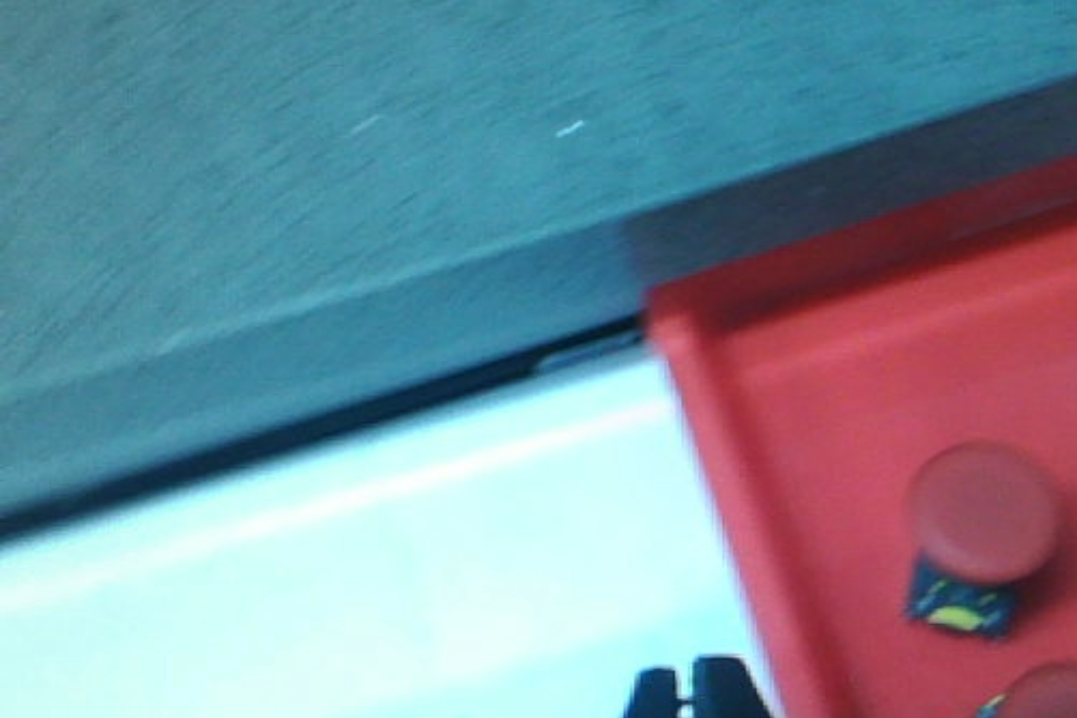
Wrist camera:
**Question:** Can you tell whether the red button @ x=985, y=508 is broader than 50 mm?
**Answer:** no

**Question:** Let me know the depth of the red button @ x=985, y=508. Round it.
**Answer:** The camera is 27 cm from the red button @ x=985, y=508.

